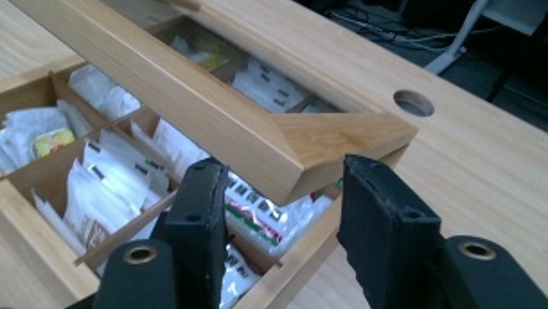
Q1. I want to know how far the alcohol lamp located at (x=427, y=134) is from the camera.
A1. alcohol lamp not found

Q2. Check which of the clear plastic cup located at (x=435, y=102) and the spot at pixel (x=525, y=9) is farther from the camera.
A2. not in view

